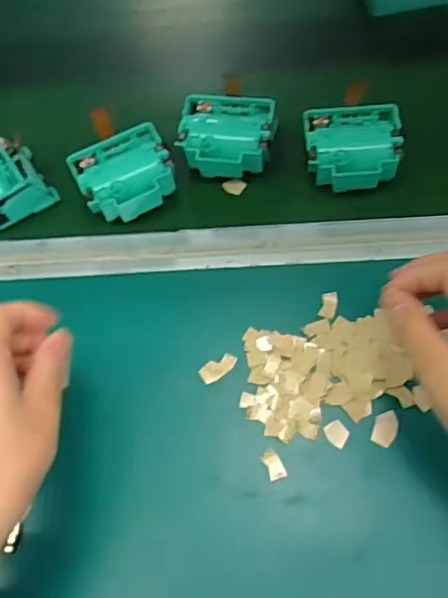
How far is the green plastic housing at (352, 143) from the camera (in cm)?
49.2
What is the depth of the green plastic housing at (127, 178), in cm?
49.5
